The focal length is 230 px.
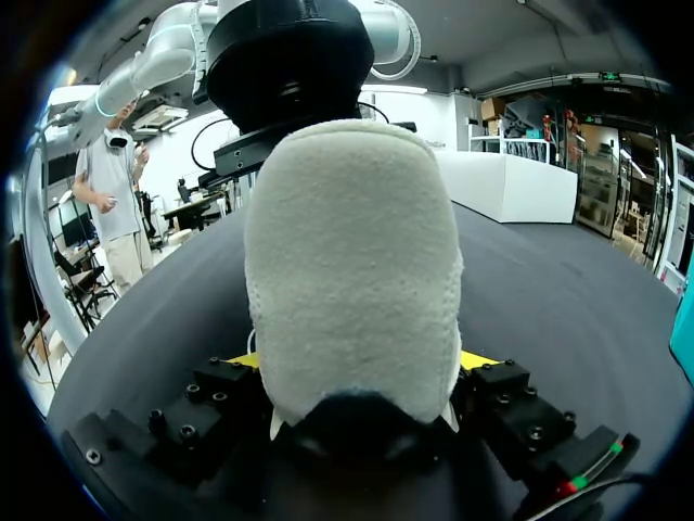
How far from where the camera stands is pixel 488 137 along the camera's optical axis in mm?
3416

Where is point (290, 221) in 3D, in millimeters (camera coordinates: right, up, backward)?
(-19, 12, -58)

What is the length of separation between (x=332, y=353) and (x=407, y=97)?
520.2 centimetres

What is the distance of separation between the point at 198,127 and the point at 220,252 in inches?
214.93

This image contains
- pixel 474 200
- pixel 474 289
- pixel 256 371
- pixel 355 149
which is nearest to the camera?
pixel 355 149

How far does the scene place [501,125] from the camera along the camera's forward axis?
2802 millimetres

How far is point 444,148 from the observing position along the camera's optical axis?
12.395 ft

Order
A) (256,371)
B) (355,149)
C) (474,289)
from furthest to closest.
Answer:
(474,289) > (256,371) > (355,149)

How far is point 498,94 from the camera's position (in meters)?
3.097

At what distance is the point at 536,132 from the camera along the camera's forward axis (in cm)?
209.4

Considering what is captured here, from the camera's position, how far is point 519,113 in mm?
2159

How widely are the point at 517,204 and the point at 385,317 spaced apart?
47.4 cm

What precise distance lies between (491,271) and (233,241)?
404 millimetres

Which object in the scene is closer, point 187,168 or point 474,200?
point 474,200

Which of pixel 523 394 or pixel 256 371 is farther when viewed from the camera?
pixel 256 371

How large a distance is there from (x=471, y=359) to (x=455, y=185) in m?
0.566

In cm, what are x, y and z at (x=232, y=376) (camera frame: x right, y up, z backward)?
(-4.5, -3.8, -6.3)

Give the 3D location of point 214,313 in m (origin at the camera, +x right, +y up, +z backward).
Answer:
(-0.140, -0.043, -0.178)

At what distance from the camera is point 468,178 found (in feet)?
1.571

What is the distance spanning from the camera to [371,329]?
0.056 meters

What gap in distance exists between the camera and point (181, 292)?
0.210 meters

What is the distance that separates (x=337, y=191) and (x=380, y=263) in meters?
0.021

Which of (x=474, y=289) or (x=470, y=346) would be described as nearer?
(x=470, y=346)
